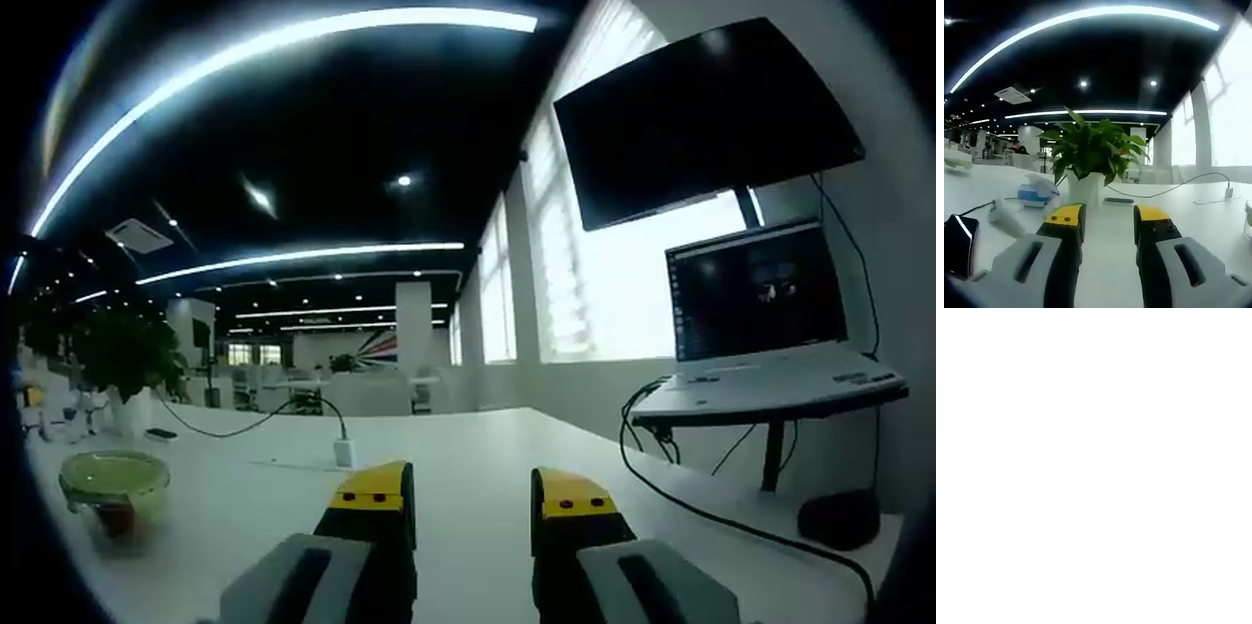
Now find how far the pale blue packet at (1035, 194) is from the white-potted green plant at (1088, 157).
Approx. 19.4 centimetres.
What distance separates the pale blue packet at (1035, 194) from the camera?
Approx. 35.4 centimetres.
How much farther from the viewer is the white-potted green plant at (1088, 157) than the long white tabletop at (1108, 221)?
Approx. 5.1 centimetres.
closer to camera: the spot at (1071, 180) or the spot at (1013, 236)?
The spot at (1013, 236).
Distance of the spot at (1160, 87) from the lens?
Approx. 284.1 centimetres.
